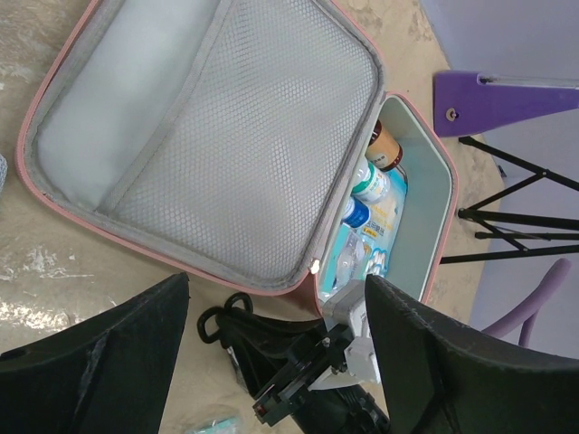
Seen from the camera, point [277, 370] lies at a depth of 11 in.
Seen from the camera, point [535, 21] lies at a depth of 21 in.
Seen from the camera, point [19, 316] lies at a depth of 9 in.
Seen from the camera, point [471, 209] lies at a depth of 27 in.
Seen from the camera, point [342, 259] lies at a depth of 16 in.
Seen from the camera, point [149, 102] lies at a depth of 10 in.
